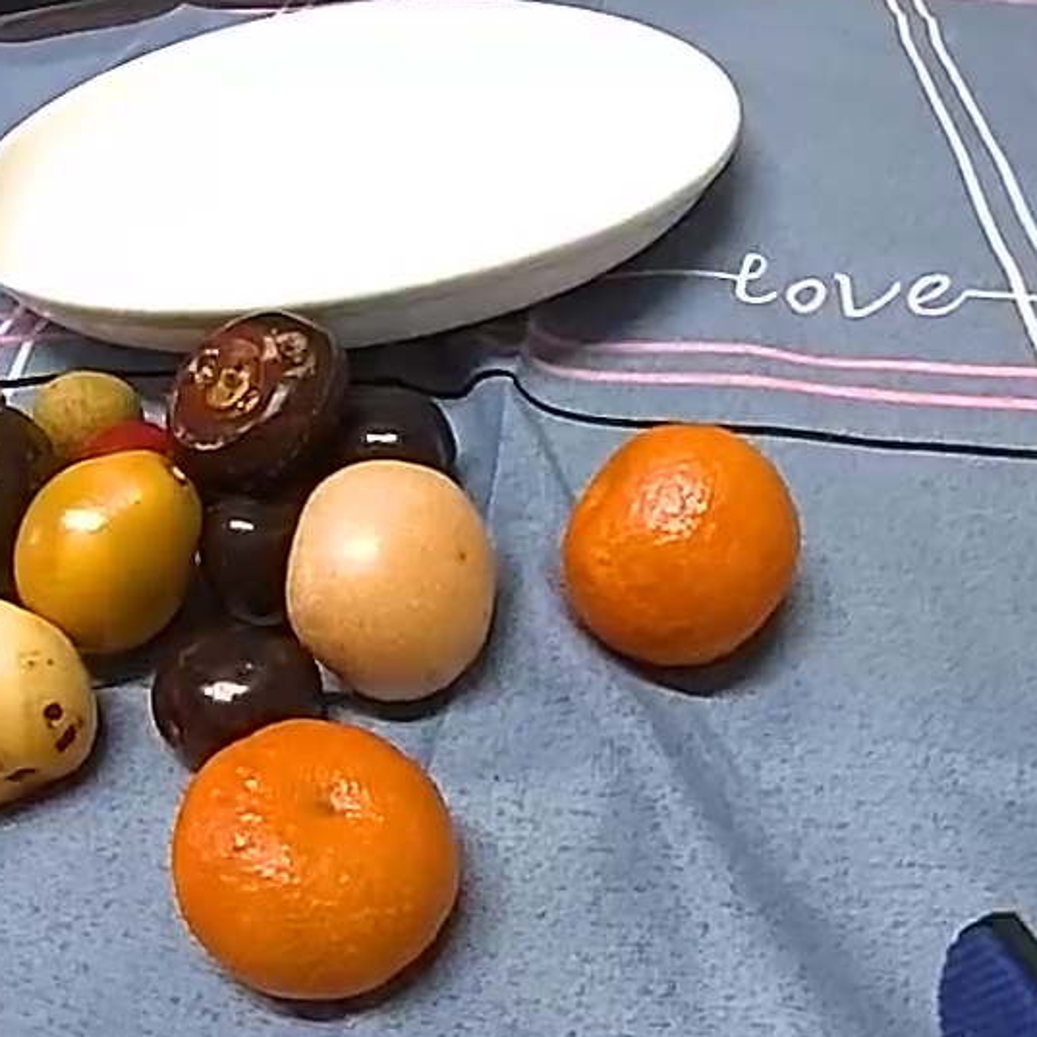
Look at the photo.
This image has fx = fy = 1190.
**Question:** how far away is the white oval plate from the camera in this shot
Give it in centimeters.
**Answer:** I'd estimate 39.2cm.

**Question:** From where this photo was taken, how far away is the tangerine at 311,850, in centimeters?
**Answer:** Roughly 17.0cm.

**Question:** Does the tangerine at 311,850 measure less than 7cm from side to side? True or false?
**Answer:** True

